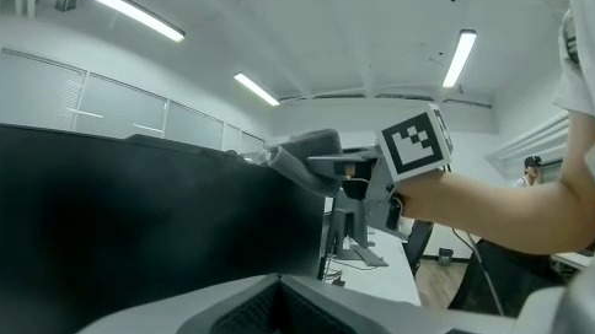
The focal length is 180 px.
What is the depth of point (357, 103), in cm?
390.0
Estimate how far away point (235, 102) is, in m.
3.64
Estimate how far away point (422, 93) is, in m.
3.12
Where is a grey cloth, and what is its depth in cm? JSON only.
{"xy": [293, 168], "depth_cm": 27.1}
